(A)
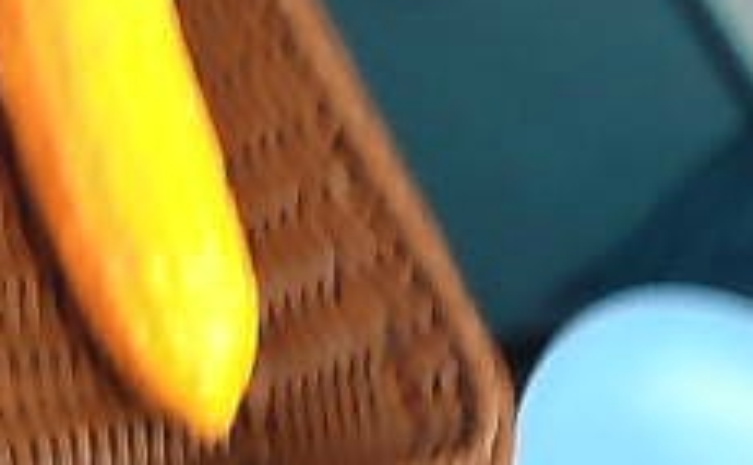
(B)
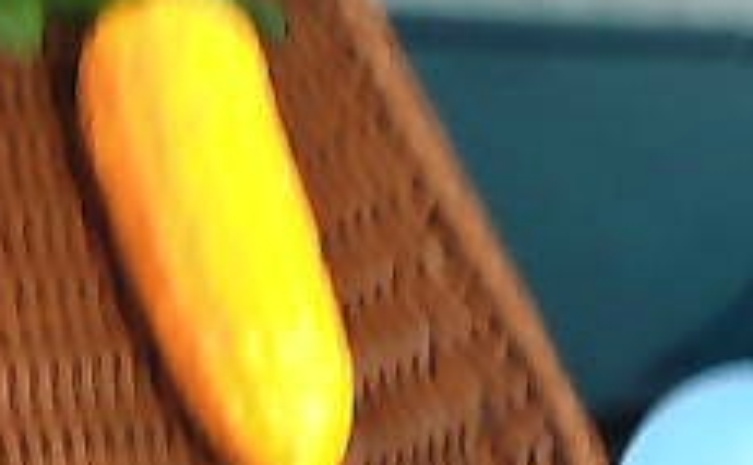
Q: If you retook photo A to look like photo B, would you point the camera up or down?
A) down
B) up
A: B) up
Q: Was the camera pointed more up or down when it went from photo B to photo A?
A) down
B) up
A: A) down
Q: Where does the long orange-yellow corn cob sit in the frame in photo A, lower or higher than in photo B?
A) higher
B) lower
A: A) higher
